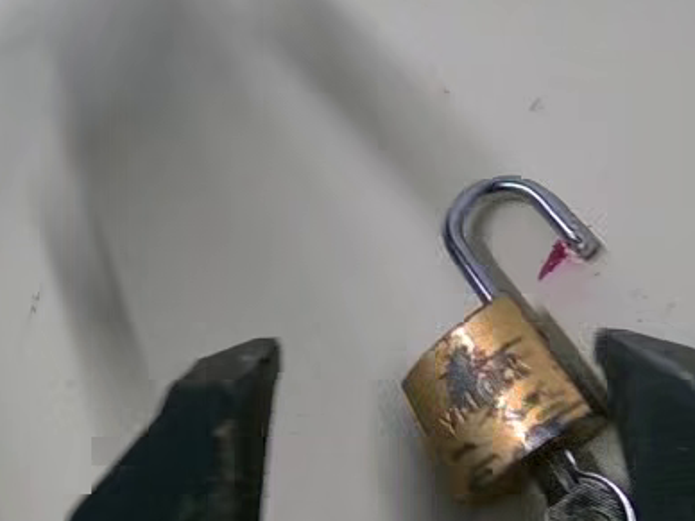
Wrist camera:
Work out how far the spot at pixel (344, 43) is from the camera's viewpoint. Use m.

That's 0.166 m.

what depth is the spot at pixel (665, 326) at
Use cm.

The depth is 10.3 cm.

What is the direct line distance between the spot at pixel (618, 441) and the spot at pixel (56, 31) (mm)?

It comes to 235 mm.

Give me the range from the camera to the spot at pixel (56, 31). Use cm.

25.2 cm or so.

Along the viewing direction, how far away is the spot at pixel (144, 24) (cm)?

I'd estimate 21.9 cm.

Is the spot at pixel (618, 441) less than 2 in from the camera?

no

